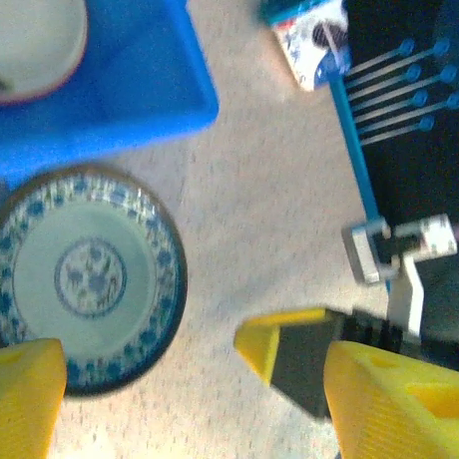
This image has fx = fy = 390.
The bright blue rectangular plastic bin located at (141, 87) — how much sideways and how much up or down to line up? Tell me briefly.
Approximately 3.7 cm left and 3.3 cm up.
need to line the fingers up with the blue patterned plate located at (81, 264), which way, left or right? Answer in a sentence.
The answer is left.
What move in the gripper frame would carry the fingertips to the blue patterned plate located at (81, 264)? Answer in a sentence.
Move 7.6 cm left, 7.4 cm down and 15.0 cm forward.
